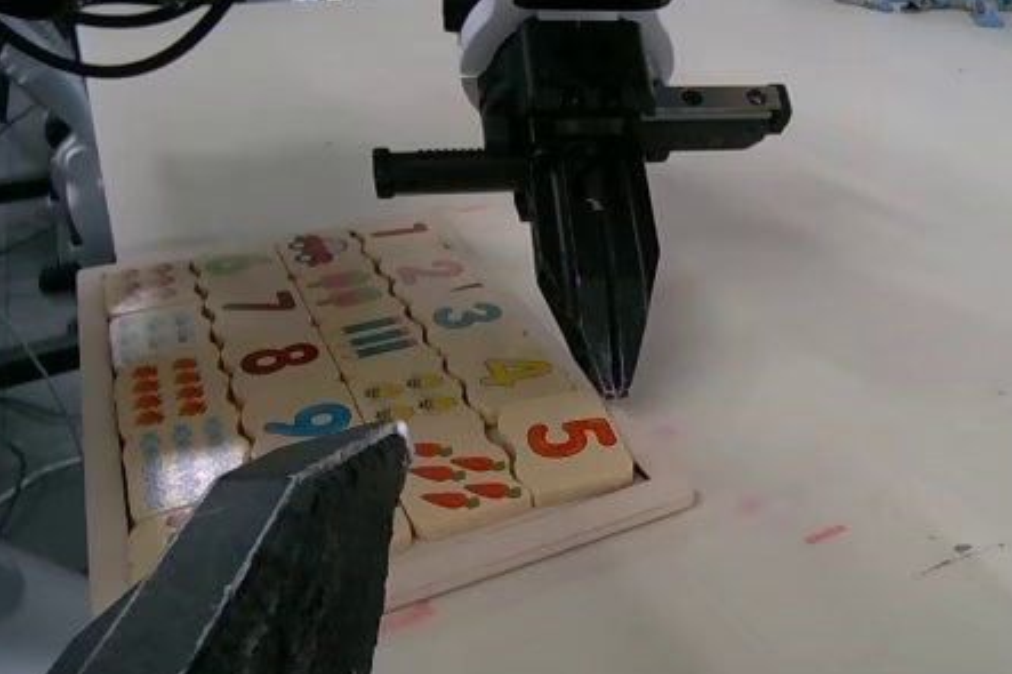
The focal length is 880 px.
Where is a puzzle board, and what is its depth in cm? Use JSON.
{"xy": [234, 352], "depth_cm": 26.1}
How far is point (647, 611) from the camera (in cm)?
18.9
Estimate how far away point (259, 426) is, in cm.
23.0
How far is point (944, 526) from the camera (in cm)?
21.1
